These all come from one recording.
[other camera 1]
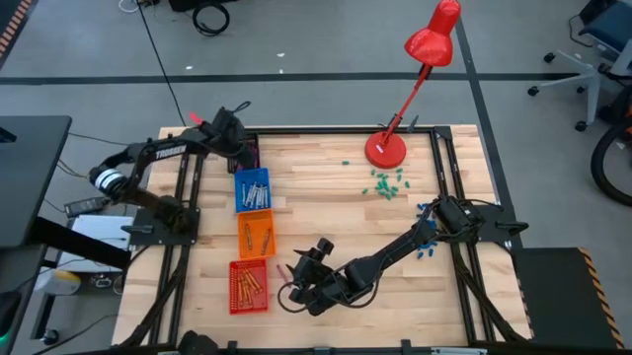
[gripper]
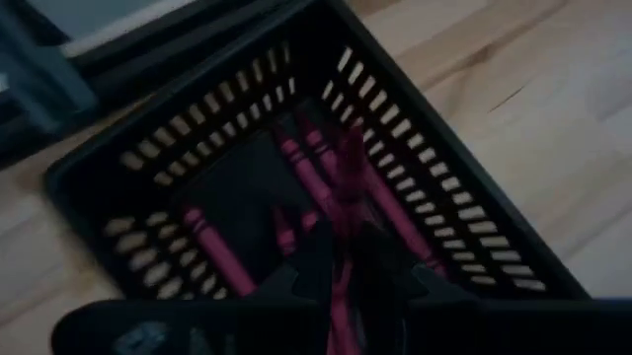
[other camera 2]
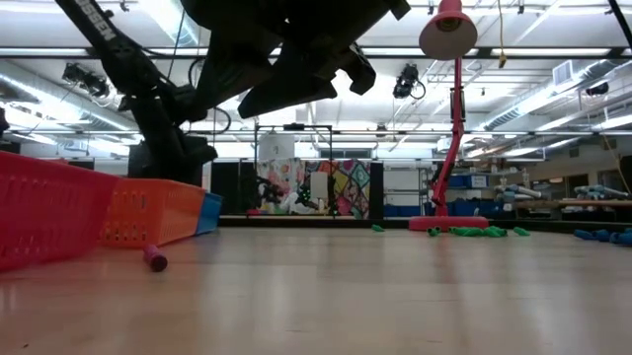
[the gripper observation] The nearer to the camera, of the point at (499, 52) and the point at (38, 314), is the point at (38, 314).
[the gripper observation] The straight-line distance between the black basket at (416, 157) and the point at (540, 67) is 10.9 cm.
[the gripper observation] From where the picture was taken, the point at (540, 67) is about 17.2 cm away.
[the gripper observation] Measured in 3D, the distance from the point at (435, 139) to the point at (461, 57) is 8.5 cm.
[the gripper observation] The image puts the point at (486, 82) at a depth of 16.7 cm.
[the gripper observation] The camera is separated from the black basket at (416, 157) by 12.3 cm.
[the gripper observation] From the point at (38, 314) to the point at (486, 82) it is 23.4 cm.
